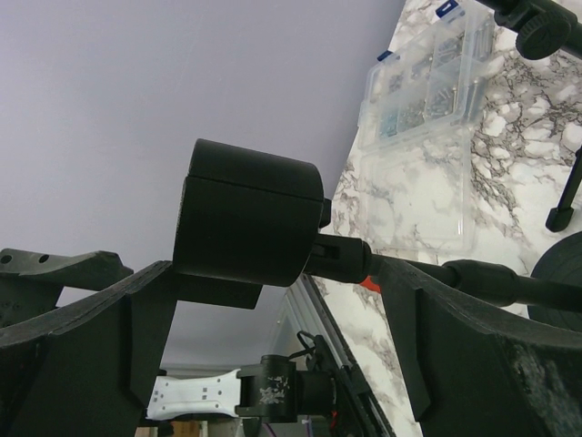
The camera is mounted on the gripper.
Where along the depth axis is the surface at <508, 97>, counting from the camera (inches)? 14.1 in.
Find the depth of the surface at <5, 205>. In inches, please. 23.0 in.
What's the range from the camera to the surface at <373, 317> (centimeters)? 50.3 cm.
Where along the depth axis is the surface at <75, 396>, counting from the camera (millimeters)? 79 mm.
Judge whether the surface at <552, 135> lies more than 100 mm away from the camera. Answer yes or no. Yes.
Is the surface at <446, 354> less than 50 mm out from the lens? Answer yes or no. No.
